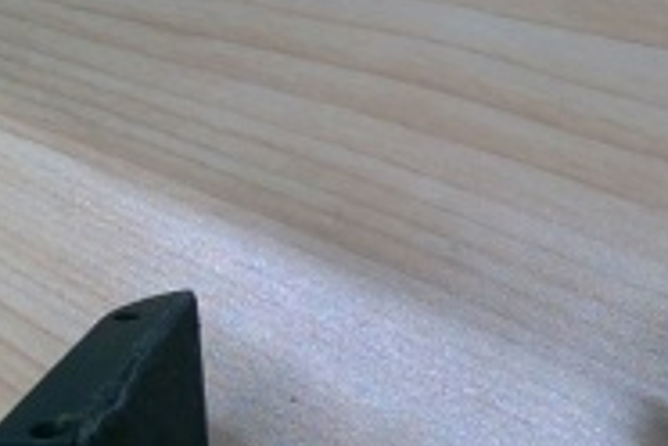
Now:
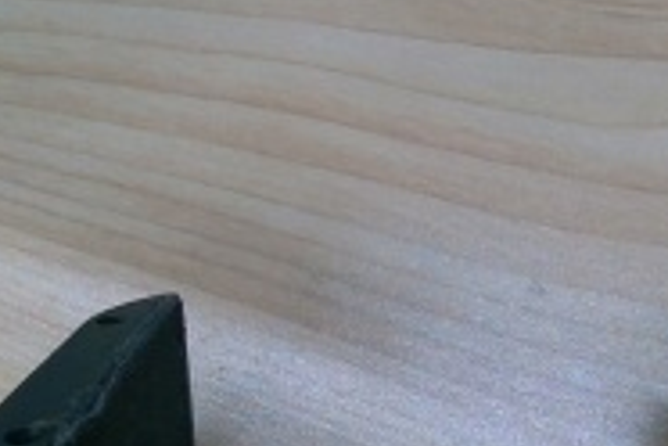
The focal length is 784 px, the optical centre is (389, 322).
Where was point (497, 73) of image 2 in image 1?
[635, 67]
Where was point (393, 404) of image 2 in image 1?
[528, 373]
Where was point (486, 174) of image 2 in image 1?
[623, 162]
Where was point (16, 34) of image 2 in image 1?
out of view
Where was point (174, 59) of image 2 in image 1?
[321, 30]
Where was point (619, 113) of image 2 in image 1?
out of view
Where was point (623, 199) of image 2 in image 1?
out of view
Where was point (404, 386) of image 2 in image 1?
[539, 357]
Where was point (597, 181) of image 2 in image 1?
out of view
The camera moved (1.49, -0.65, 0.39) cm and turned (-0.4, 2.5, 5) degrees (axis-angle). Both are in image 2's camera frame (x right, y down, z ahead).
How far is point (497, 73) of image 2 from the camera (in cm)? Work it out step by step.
In image 1: (635, 67)
Lens distortion: small
Corrected for the turn = (635, 67) rotated by (0.4, -2.5, -5) degrees = (575, 45)
Disparity in x = 575 - 497 = 78 px
Pixels from centre = 575 - 389 = 186 px
Depth = (focal length * move right - pixels from centre * move ahead) / disparity = (784 * 1.49 - 186 * 0.39) / 78 = (1168.16 - 72.54) / 78 = 1095.62 / 78 = 14.0 cm
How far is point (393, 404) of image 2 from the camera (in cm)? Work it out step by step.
In image 1: (528, 373)
Lens distortion: small
Corrected for the turn = (528, 373) rotated by (0.4, -2.5, -5) degrees = (497, 356)
Disparity in x = 497 - 393 = 104 px
Pixels from centre = 497 - 389 = 108 px
Depth = (focal length * move right - pixels from centre * move ahead) / disparity = (784 * 1.49 - 108 * 0.39) / 104 = (1168.16 - 42.12) / 104 = 1126.04 / 104 = 10.8 cm
